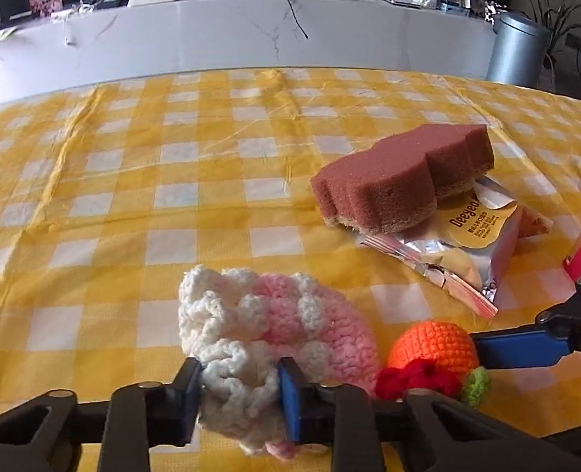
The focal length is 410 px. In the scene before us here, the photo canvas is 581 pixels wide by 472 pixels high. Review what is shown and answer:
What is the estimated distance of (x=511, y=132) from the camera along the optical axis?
0.411 m

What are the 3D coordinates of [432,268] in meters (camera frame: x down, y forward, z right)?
(0.017, 0.228, 0.082)

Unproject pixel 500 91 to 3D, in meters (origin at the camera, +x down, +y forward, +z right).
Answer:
(-0.215, 0.518, 0.309)

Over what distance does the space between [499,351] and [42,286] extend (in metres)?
0.250

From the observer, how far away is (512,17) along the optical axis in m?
1.450

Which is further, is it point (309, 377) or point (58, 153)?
point (58, 153)

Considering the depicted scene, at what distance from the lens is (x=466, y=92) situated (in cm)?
48.4

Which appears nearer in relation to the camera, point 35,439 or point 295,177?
point 35,439

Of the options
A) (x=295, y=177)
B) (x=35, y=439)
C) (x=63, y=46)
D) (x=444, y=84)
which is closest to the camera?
(x=35, y=439)

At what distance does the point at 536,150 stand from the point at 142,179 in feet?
1.312

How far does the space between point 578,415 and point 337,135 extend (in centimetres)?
29.1

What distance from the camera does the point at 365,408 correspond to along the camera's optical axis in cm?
8.9

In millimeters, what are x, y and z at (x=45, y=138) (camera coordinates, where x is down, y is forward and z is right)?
(-103, 347, -239)

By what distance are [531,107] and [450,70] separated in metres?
1.436

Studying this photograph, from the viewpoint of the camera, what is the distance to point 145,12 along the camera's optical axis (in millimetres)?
1329

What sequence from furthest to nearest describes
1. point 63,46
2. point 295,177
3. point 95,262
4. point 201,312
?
point 63,46 → point 295,177 → point 95,262 → point 201,312

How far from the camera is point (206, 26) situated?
1426mm

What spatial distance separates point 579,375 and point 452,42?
6.024ft

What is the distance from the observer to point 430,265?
227 mm

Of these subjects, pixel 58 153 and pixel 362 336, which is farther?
pixel 58 153

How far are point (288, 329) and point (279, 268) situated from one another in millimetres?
83

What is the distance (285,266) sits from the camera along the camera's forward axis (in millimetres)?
240

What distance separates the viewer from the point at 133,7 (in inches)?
51.38
